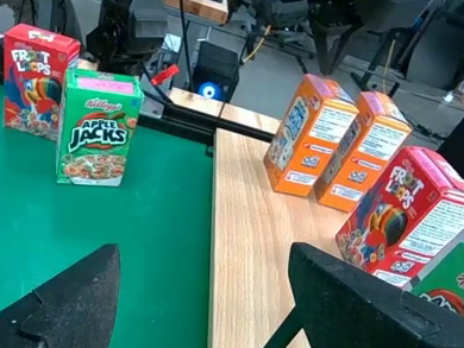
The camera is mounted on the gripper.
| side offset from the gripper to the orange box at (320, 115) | 0.136 metres to the right |
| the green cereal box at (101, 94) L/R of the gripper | left |
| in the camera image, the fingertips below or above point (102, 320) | above |
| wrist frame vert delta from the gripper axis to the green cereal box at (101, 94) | 0.019 metres up |
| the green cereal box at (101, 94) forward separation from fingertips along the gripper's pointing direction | 0.288 metres |
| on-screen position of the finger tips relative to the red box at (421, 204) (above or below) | below |
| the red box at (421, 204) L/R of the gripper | right |
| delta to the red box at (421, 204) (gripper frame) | 0.188 metres to the right; 0.059 metres down; 0.196 metres forward |
